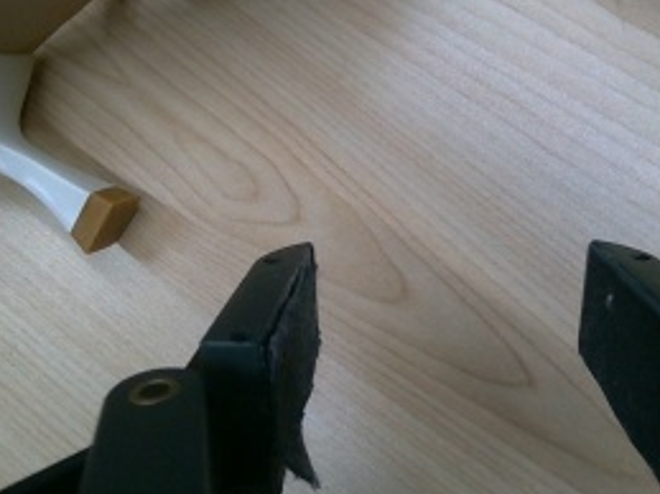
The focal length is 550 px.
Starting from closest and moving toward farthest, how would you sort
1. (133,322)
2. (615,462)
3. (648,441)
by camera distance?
(648,441) < (615,462) < (133,322)

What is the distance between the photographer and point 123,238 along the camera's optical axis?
0.539 feet

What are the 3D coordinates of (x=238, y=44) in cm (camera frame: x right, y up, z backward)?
(-2.6, 5.9, -16.6)

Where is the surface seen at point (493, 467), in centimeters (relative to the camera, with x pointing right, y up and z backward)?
(4.2, -5.7, -13.8)

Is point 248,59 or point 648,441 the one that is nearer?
point 648,441

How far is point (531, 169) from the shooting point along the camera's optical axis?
14.6cm

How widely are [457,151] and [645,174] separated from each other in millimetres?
52

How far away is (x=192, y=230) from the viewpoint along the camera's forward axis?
161 mm

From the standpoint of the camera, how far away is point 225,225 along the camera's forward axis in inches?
6.27

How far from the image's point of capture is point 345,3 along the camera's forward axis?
162 millimetres

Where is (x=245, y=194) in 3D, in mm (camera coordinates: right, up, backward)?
(-23, 15, -160)

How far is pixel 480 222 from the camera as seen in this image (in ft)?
0.481

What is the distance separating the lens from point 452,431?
0.141 m

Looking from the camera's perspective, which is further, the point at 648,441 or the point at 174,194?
the point at 174,194

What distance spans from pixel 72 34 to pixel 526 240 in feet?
0.481

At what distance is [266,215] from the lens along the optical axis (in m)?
0.158

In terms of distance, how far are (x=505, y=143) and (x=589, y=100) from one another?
0.087ft

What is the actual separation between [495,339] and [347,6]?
104 mm

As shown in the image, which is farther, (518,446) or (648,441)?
(518,446)

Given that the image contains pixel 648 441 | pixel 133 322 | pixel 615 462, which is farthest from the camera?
pixel 133 322

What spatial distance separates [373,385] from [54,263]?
3.79 inches

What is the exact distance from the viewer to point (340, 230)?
6.04 inches
